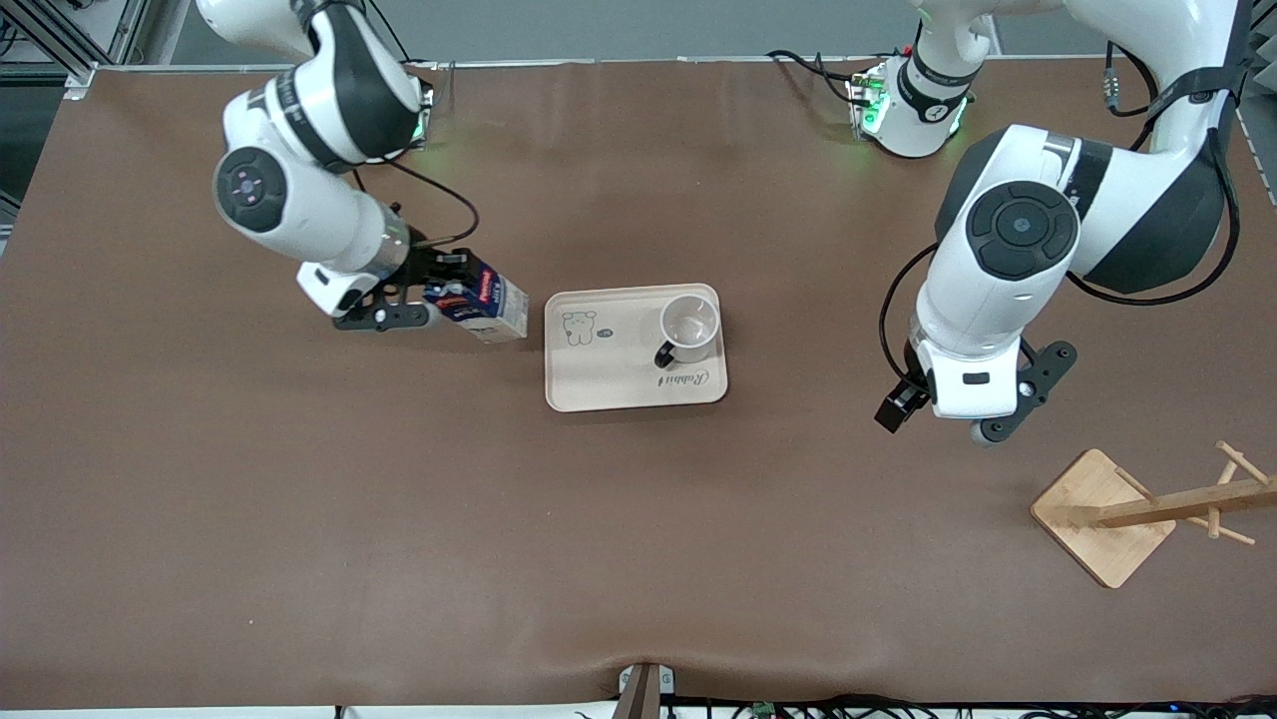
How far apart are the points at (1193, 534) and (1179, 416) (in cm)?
19.1
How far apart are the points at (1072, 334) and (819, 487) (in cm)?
52.9
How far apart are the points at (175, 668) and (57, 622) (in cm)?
20.4
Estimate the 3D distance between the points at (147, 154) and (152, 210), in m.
0.132
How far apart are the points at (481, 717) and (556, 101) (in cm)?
109.9
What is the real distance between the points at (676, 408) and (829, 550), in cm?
32.3
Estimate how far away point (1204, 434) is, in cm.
106.7
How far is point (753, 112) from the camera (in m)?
1.309
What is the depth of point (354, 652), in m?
0.979
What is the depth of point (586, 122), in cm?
129.4
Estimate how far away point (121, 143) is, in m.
1.322
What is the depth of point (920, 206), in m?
1.224
